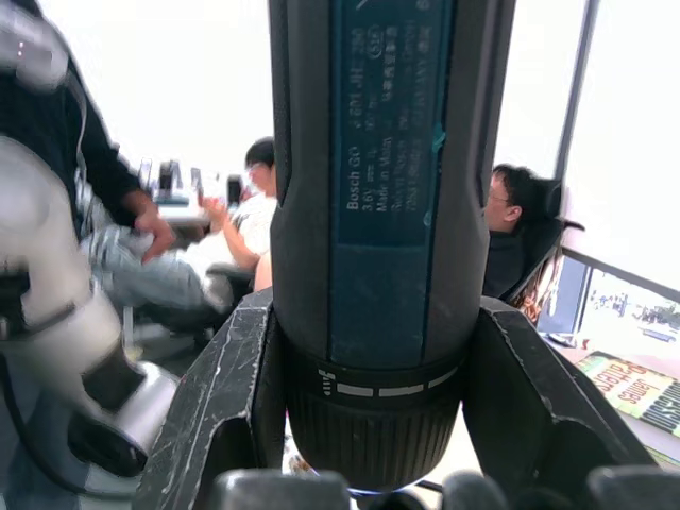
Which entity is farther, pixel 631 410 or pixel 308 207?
pixel 631 410

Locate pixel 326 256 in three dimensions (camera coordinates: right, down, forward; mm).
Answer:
(-2, 1, 64)

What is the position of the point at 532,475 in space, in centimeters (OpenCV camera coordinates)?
(2.8, 3.3, 6.2)

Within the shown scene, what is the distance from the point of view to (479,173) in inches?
2.46

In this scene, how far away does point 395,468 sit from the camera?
82 millimetres

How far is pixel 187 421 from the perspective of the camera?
2.28 inches

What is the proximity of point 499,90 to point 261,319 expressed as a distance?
0.178 feet

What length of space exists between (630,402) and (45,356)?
594 millimetres

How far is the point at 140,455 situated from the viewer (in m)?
0.281

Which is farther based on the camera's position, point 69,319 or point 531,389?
point 69,319

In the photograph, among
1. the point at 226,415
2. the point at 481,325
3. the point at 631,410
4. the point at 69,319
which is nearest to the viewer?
the point at 226,415

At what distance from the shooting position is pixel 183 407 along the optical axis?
0.060 m

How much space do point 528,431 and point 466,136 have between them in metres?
0.045

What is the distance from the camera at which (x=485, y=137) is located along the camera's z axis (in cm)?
6.1

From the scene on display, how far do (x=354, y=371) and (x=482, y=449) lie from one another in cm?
3.1

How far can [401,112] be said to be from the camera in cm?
5.8

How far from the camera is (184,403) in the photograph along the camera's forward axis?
0.200 feet

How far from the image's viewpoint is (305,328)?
7.1 centimetres

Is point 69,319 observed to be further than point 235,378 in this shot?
Yes

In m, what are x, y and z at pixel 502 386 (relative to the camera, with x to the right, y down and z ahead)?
(0.027, 0.023, 0.070)

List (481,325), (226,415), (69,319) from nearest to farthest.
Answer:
(226,415)
(481,325)
(69,319)

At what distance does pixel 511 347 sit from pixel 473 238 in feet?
0.062

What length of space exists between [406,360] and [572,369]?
0.084 ft
